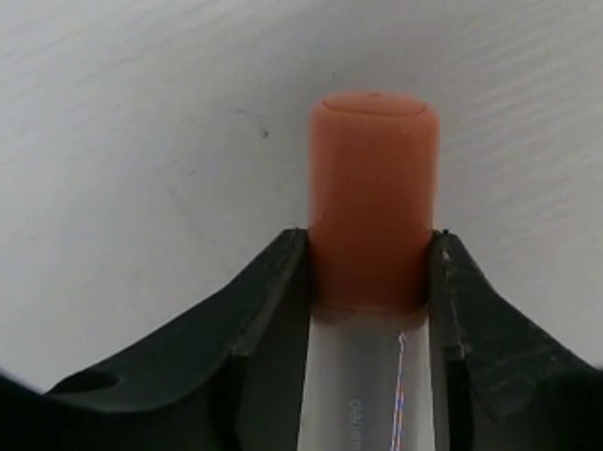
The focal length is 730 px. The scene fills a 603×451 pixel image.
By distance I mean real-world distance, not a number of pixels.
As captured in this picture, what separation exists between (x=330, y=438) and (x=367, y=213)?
0.203 feet

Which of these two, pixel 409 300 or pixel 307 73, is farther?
pixel 307 73

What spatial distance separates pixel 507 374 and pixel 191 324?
0.139ft

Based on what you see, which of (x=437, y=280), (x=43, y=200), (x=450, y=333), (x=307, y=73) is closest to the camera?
(x=450, y=333)

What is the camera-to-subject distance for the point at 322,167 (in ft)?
0.423

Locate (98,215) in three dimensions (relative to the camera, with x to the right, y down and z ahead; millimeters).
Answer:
(-57, -3, 218)

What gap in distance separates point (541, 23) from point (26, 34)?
138 mm

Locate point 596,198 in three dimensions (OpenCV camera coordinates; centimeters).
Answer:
(8.7, -0.8, 20.6)

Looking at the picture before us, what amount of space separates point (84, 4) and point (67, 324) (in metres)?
0.097

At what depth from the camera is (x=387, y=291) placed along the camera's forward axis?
13.9 centimetres

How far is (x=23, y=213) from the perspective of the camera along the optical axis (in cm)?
22.0

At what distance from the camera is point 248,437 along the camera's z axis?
87 mm

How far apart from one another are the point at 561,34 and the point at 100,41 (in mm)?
124

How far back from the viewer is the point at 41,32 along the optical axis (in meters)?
0.198

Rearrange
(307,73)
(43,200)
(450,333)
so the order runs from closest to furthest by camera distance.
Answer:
1. (450,333)
2. (307,73)
3. (43,200)

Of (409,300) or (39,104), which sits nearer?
(409,300)

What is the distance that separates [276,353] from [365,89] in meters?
0.111

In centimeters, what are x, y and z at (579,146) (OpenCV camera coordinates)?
(8.0, -2.2, 20.1)

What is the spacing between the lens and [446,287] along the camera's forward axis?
109 millimetres

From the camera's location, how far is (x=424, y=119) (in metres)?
0.125

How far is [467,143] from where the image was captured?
202 mm

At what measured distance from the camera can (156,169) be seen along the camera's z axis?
211mm

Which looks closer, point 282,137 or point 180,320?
point 180,320
